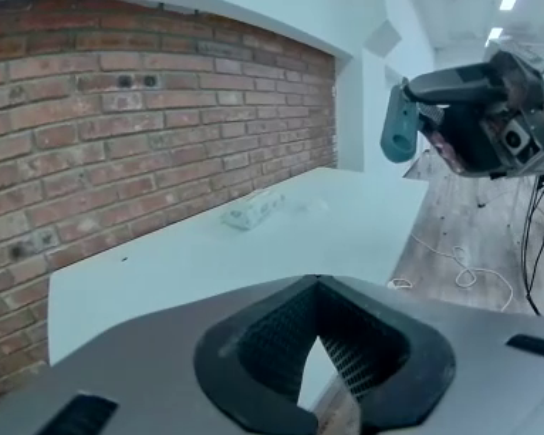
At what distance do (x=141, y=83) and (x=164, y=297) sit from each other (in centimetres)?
53.7

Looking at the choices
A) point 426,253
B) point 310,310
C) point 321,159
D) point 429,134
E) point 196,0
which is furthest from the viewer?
point 426,253

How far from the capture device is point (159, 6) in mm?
417

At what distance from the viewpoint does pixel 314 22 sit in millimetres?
660

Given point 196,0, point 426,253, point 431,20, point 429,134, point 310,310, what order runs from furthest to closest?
point 431,20 → point 426,253 → point 196,0 → point 429,134 → point 310,310

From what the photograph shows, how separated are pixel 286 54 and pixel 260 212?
29.06 inches

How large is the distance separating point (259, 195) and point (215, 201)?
22.3 centimetres

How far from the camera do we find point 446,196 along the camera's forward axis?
7.175ft

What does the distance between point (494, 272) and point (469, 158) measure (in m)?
1.68

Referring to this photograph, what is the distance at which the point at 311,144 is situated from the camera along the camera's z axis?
108.2cm

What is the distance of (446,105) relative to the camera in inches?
6.02

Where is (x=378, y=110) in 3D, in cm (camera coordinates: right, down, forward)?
(69.0, -69.3, 117.0)

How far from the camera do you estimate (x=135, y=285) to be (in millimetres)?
424

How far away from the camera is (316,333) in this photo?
0.370ft

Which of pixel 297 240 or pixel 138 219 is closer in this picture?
pixel 297 240

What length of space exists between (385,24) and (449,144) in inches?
47.48

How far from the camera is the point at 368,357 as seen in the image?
7.8 cm

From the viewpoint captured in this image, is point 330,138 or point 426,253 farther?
point 426,253

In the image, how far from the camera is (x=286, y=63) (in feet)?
2.64

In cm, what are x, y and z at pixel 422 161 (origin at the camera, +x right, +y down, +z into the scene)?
(284.3, -98.4, 334.4)

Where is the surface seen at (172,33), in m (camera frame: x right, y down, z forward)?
(-0.324, -0.521, 0.479)

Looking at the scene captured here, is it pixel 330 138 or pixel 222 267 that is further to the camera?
pixel 330 138

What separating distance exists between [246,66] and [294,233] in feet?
2.09
